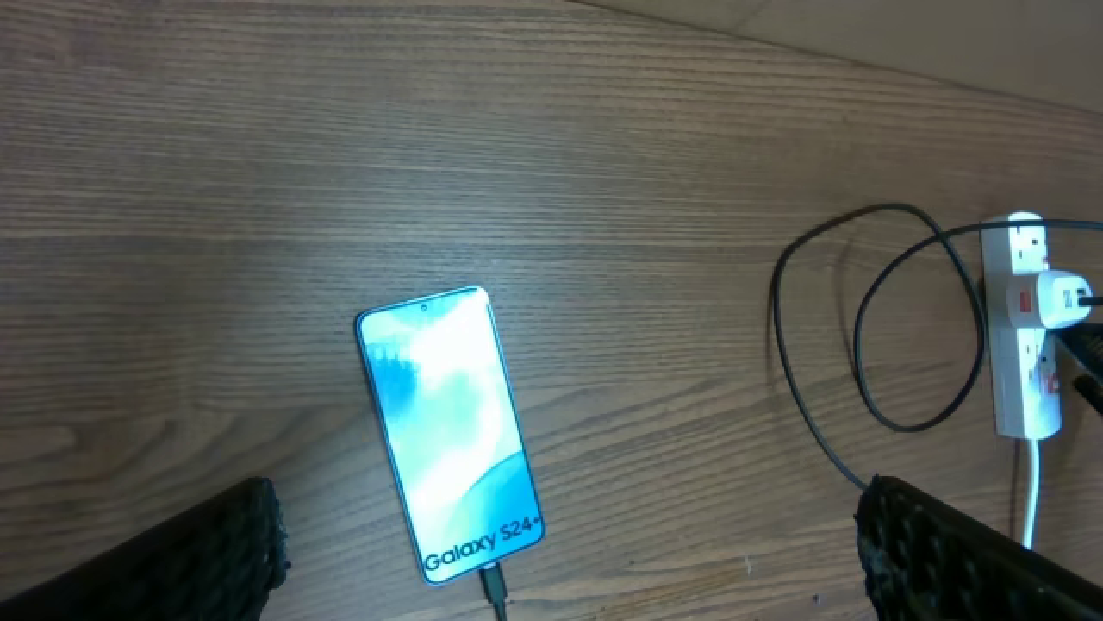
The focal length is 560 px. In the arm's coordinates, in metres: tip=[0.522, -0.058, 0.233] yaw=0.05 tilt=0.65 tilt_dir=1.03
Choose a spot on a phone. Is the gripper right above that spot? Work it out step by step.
Phone: pixel (435, 361)
Spot straight below the gripper: (385, 399)
Gap right in the image ≈ 0.027 m
Gap up in the image ≈ 0.021 m
Image right, in the arm's axes = (cos(yaw), sin(yaw)) = (cos(0.05), sin(0.05)) = (0.999, 0.050)
Image up, in the arm's axes = (-sin(yaw), cos(yaw)) = (-0.050, 0.999)
Move = gap right × image right + gap up × image up = 0.027 × (0.999, 0.050) + 0.021 × (-0.050, 0.999) = (0.026, 0.022) m
New position = tip + move = (0.522, -0.058) + (0.026, 0.022) = (0.548, -0.036) m
Length of the move = √(0.026² + 0.022²) = 0.034 m
Lined up (within 0.02 m)? 0.034 ≥ 0.02, so no
